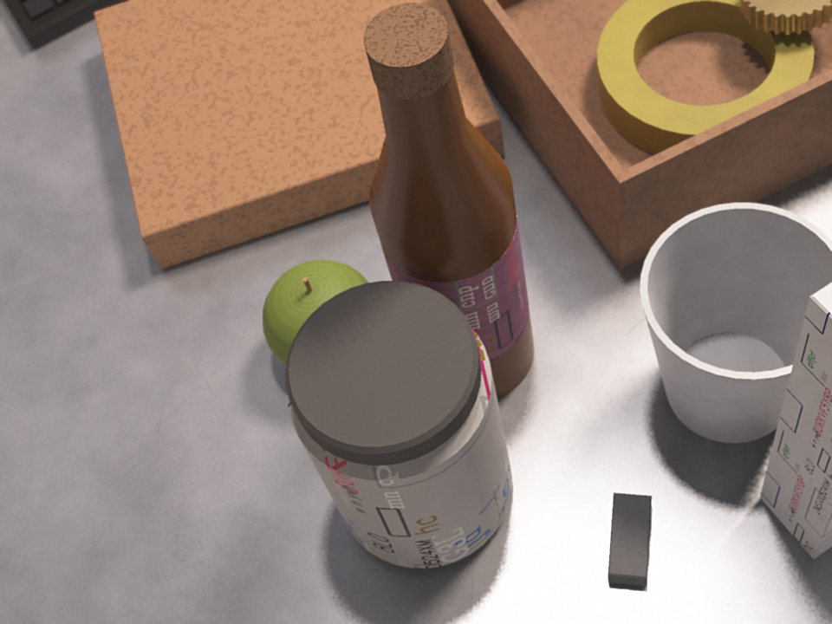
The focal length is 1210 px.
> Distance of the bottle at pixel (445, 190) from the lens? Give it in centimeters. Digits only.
46.8
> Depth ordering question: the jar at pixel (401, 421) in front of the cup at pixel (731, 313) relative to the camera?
Yes.
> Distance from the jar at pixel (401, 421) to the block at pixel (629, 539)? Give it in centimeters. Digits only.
14.6
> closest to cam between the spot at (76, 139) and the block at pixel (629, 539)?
block at pixel (629, 539)
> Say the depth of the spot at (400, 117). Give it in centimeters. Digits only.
44.0
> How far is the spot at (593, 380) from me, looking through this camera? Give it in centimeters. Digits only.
60.0
